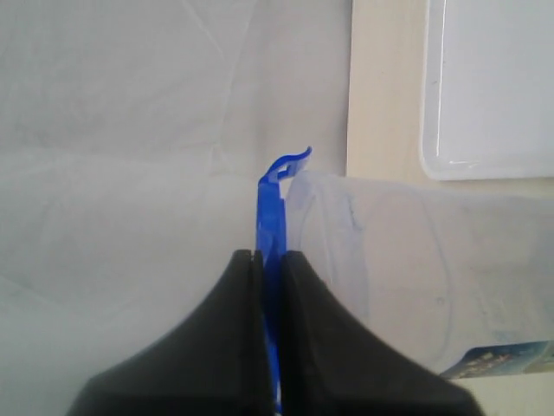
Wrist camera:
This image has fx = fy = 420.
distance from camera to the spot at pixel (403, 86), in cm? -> 43.6 centimetres
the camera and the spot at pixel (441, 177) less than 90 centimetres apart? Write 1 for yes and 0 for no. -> 1
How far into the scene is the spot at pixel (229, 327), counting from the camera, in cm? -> 7.6 centimetres
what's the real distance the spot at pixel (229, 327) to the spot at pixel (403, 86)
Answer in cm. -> 40.7 centimetres
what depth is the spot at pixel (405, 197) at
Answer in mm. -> 150 millimetres
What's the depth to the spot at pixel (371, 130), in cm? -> 50.9 centimetres
